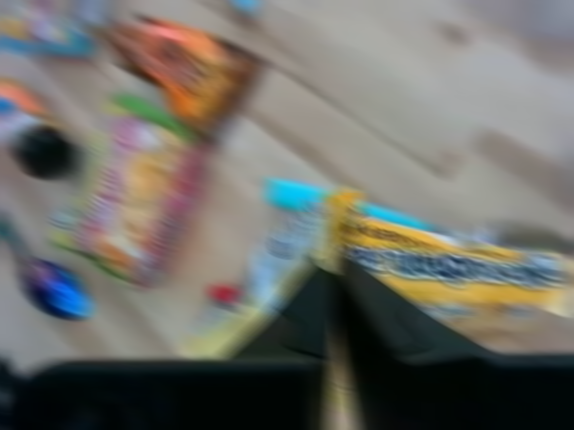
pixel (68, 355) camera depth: 13.8 inches.
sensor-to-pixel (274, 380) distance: 1.4 inches.
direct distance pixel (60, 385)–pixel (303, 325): 1.6 inches.
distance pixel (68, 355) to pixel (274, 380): 15.1 inches.
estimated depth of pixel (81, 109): 14.8 inches.
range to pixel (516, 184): 9.0 inches.
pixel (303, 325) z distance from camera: 2.7 inches.
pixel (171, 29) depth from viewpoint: 12.4 inches.
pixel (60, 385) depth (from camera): 1.4 inches.
